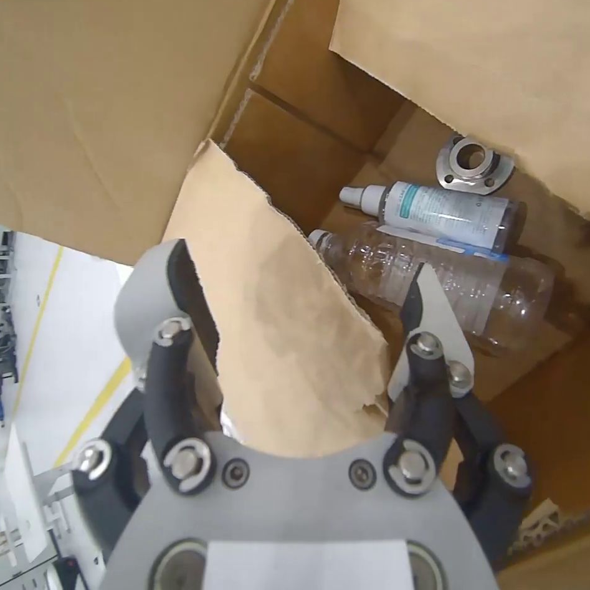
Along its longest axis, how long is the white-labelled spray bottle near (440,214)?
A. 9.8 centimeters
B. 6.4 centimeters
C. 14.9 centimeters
C.
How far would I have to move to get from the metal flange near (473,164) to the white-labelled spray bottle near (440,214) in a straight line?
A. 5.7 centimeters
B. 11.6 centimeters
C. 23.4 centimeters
A.
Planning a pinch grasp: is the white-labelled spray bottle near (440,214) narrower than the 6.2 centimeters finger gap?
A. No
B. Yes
B.
